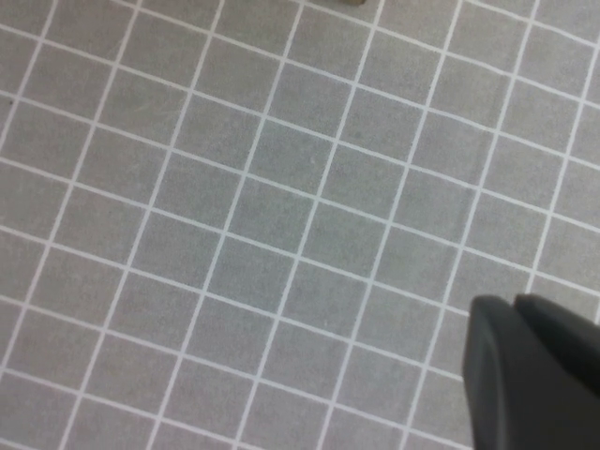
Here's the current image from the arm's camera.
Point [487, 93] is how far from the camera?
About 36.9 centimeters
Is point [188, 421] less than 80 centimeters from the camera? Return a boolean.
True
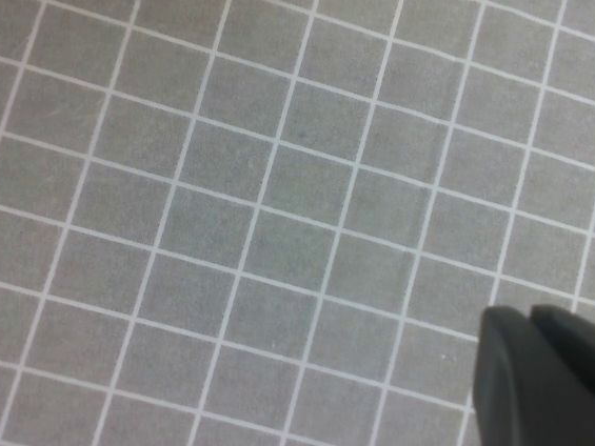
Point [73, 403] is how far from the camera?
About 33.0 centimeters
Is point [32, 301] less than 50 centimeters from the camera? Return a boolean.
True
